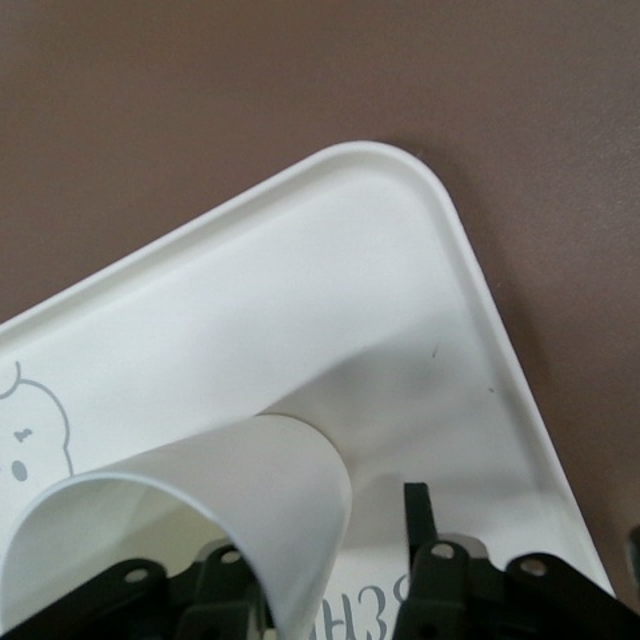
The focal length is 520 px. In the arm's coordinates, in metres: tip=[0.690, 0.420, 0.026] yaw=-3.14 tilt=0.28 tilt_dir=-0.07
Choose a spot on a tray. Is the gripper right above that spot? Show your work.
Tray: at (323, 300)
Going straight down, the gripper lands at: (347, 509)
Offset right in the picture ≈ -0.016 m
Offset up in the picture ≈ 0.065 m
Picture right, in the arm's axes = (cos(yaw), sin(yaw)) = (cos(-3.14), sin(-3.14)) = (-1.000, -0.002)
Picture up, in the arm's axes = (-sin(yaw), cos(yaw)) = (0.002, -1.000)
Move = offset right · picture right + offset up · picture up = -0.016 · (-1.000, -0.002) + 0.065 · (0.002, -1.000) = (0.016, -0.065) m
Goal = tip + move = (0.690, 0.420) + (0.016, -0.065) = (0.706, 0.355) m
Distance to move = √(0.016² + (-0.065)²) = 0.067 m
Lined up (within 0.02 m)? 0.067 ≥ 0.02, so no
